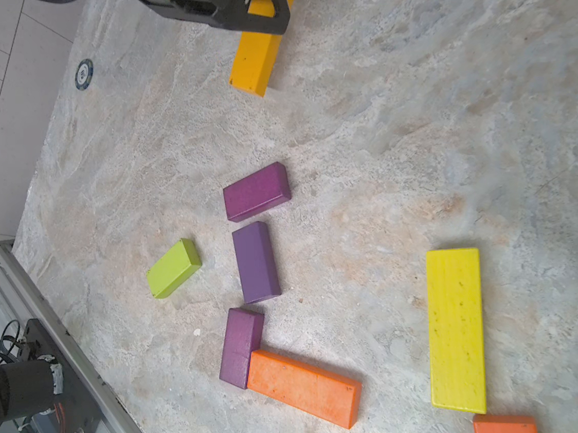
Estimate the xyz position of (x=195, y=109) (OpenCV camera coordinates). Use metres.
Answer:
(-0.102, -0.104, 0.380)

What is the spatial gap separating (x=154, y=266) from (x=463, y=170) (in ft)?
0.96

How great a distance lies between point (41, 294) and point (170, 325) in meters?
0.31

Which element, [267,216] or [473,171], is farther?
[267,216]

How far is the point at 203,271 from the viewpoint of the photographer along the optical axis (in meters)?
0.34

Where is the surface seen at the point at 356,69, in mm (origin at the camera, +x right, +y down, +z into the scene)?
(52, -106, 291)

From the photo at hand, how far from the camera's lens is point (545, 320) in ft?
0.66

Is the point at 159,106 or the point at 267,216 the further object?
the point at 159,106

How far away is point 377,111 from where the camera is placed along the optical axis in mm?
276

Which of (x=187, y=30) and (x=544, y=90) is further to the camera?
(x=187, y=30)

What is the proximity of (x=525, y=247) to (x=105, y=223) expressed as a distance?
43.6 centimetres

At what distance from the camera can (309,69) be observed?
314 millimetres

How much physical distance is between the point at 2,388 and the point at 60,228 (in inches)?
8.19

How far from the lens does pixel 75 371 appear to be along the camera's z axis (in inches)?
16.32

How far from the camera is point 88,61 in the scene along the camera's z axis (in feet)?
1.65

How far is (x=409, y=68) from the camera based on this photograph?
26.9cm

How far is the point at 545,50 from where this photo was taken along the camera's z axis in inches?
9.02

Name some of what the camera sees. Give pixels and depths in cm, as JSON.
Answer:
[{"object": "yellow block", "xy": [456, 329], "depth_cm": 21.0}]
